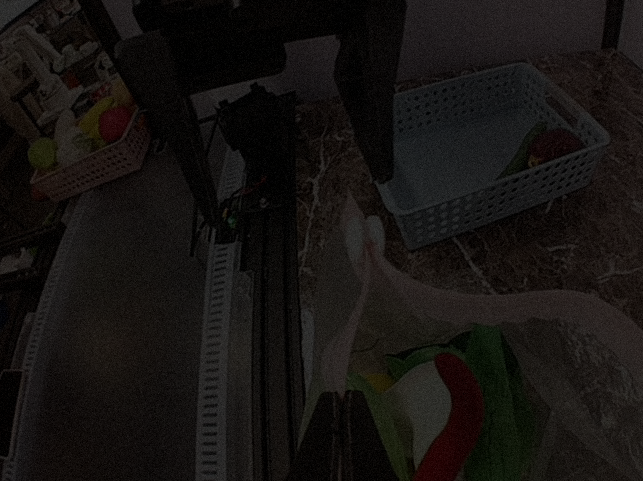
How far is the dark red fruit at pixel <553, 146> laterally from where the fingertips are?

Right 10 in

